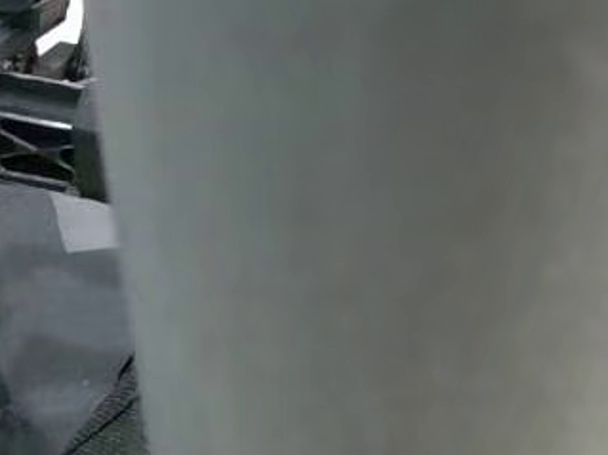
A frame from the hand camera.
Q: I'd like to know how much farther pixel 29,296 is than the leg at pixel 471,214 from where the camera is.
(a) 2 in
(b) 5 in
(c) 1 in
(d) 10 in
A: (d) 10 in
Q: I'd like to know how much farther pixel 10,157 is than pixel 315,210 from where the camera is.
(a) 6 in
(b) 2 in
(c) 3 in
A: (a) 6 in
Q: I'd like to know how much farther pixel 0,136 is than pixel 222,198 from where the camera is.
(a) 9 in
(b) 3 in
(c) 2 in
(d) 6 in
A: (d) 6 in
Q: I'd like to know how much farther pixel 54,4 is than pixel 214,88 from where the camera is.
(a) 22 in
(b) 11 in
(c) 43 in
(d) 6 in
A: (d) 6 in
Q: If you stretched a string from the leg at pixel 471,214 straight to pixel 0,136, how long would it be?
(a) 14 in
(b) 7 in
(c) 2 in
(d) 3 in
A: (b) 7 in
